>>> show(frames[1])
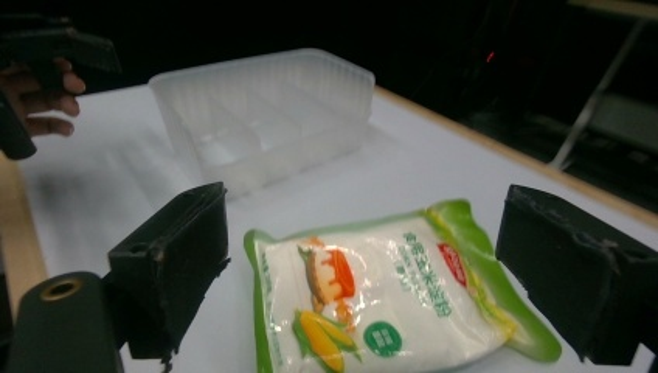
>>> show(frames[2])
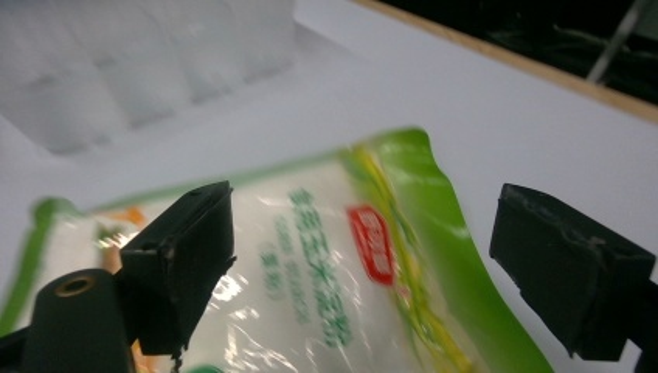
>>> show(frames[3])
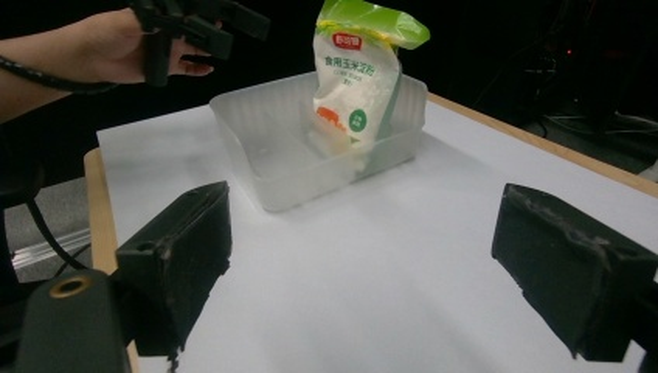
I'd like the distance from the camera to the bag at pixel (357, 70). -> Around 14.9 in.
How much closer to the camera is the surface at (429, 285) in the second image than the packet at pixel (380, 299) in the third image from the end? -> 3.8 in.
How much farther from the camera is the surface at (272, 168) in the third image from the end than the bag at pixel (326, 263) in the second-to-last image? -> 8.5 in.
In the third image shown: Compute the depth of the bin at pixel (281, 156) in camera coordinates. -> Around 17.7 in.
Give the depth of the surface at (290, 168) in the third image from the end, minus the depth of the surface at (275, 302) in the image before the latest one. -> 9.6 in.
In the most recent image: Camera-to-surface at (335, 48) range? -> Around 15.1 in.
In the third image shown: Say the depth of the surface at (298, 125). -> Around 18.5 in.
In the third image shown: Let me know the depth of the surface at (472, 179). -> Around 15.6 in.
